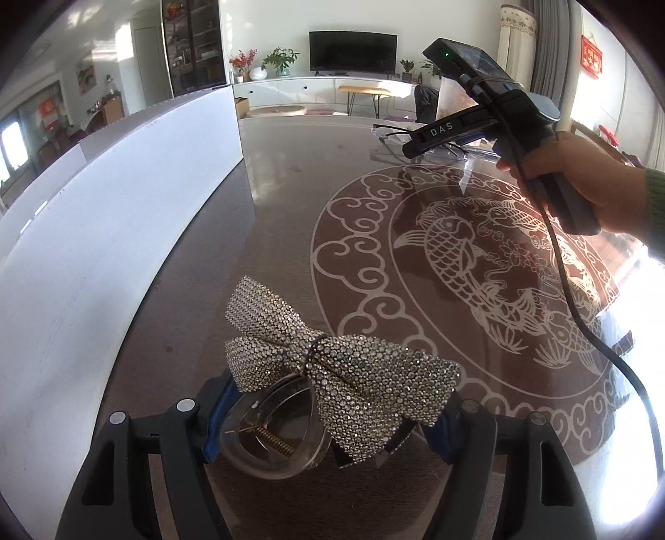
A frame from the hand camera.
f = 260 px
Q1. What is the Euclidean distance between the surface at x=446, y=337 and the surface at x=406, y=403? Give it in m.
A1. 0.076 metres

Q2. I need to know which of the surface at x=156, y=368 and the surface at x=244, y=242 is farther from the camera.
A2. the surface at x=244, y=242

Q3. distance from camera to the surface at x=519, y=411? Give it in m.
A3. 0.098 metres

